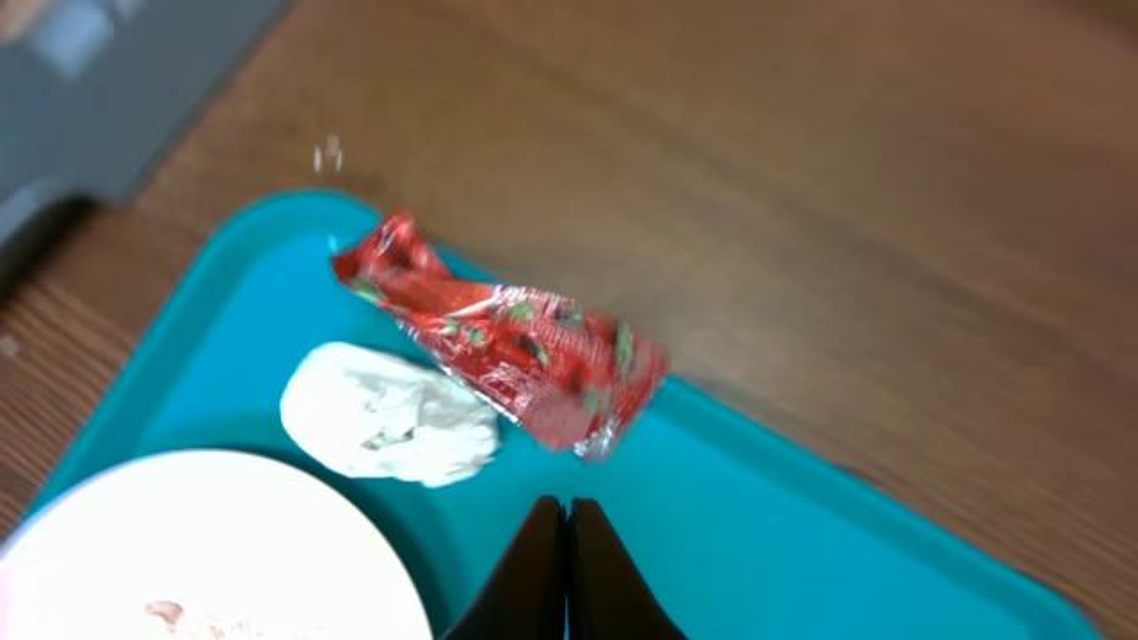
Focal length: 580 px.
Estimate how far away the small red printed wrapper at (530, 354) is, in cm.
23.5
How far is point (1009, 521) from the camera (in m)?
0.242
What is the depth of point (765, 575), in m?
0.237
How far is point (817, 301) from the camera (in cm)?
25.5
